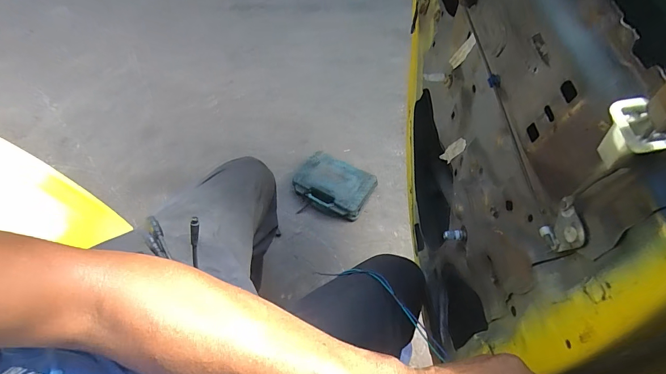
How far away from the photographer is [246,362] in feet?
0.759

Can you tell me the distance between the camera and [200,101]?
4.218ft

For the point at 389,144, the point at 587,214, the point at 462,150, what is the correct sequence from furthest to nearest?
1. the point at 389,144
2. the point at 462,150
3. the point at 587,214

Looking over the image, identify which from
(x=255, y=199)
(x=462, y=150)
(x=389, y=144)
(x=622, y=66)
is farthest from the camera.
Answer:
(x=389, y=144)

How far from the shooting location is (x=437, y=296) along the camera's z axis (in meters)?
0.555

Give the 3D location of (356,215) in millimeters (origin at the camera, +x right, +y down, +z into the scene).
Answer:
(73, 87, 1072)

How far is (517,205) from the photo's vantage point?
0.330m

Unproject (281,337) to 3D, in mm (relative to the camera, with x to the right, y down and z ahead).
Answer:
(-36, 106, 242)

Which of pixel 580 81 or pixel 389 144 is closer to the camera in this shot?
pixel 580 81

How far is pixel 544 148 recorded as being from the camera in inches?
10.23

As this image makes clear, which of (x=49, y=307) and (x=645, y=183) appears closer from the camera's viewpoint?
(x=645, y=183)

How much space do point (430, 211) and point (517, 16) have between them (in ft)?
1.654

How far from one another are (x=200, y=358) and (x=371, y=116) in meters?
1.215

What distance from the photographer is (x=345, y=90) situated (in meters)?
1.474

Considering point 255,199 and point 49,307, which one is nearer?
point 49,307

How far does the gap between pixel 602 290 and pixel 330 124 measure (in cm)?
117.4

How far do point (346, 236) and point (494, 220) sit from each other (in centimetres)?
71.9

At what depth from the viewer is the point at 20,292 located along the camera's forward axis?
7.93 inches

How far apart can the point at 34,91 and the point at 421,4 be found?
1.594 metres

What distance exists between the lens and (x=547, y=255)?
0.278m

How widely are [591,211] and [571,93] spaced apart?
8.2 cm

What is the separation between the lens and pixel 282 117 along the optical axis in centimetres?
128.4

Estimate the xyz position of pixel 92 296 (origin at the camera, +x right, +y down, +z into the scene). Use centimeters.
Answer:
(-16.0, 7.3, 23.0)
